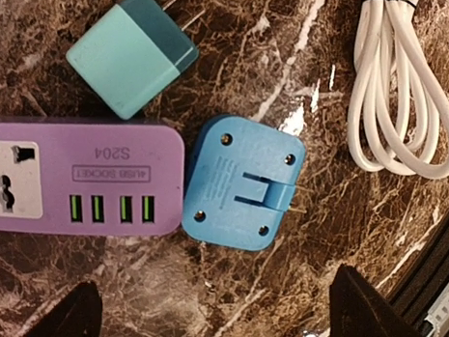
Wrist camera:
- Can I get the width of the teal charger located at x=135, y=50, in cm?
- 4.4 centimeters
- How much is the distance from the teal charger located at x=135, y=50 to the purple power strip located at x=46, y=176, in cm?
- 6.4 centimeters
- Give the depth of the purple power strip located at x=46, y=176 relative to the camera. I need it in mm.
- 127 millimeters
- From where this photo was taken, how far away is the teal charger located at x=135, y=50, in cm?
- 13.3 centimeters
